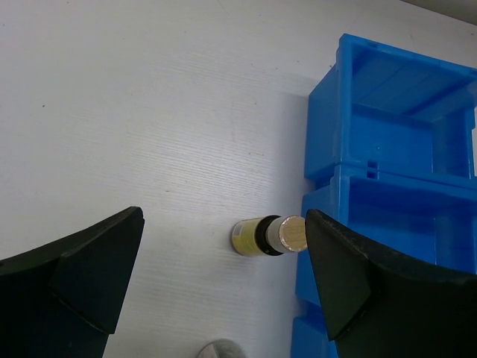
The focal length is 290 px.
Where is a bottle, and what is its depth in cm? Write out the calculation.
Position in the image: (273, 235)
Opposite edges: (268, 215), (269, 255)
Size in pixels = sqrt((269 - 268)^2 + (255 - 215)^2) = 40 px
Real size: about 3.4 cm
Distance from the camera = focal length * real size / size in pixels = 290 * 3.4 / 40 = 24.6 cm
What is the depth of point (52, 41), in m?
0.368
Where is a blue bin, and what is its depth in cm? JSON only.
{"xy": [391, 108], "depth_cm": 43.4}
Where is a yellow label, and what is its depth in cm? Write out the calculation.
Position in the image: (244, 242)
Opposite edges: (246, 220), (249, 256)
Size in pixels = sqrt((249 - 246)^2 + (256 - 220)^2) = 36 px
Real size: about 3.8 cm
Distance from the camera = focal length * real size / size in pixels = 290 * 3.8 / 36 = 30.6 cm
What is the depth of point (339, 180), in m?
0.282
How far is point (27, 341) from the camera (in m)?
0.071
